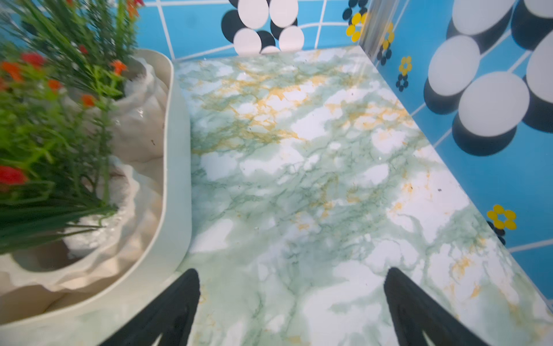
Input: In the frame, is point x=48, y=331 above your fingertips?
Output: no
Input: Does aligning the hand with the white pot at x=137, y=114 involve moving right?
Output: no
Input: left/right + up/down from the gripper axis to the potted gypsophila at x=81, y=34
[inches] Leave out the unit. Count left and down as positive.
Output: (6.9, -4.3)
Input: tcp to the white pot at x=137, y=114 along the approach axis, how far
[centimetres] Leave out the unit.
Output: 13.9
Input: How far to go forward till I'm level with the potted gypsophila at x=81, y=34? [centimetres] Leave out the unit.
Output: 12.8
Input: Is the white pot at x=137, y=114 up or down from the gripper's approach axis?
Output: up
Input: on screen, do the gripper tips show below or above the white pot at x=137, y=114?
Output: below
